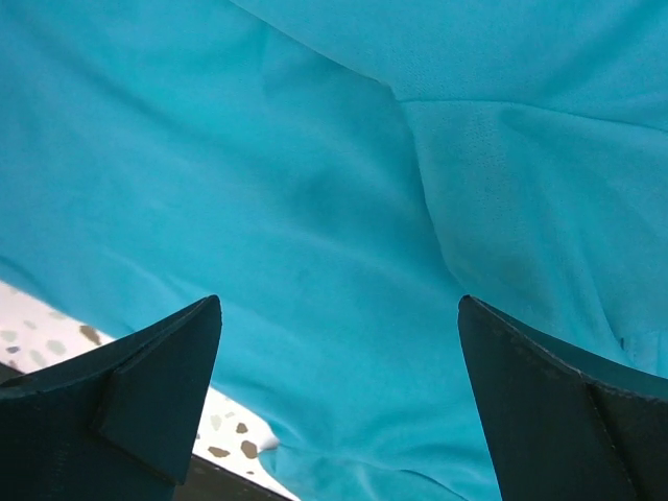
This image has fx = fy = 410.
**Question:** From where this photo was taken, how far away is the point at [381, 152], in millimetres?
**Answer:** About 186 mm

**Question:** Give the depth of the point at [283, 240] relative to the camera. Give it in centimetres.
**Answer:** About 22.0 cm

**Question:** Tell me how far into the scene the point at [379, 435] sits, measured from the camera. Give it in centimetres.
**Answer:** About 25.6 cm

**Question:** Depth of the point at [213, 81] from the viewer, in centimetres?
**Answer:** About 19.5 cm

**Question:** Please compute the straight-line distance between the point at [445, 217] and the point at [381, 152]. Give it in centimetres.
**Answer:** About 4.2 cm

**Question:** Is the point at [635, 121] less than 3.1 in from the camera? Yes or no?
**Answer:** No

